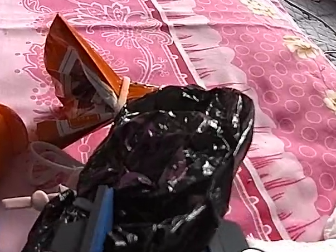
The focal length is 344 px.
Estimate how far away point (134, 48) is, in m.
0.291
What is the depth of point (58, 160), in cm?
18.6
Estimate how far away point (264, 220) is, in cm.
19.7
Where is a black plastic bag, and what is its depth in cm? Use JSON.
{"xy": [170, 161], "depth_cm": 11.0}
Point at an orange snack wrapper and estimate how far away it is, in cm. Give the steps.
Pixel: (80, 78)
Edge pixels: (37, 140), (101, 57)
Apparent span = √((101 - 37)² + (140 - 57)²) = 105 px
Physical span ≈ 6.0 cm
Depth = focal length · physical span / apparent span = 344 · 6.0 / 105 = 19.7 cm
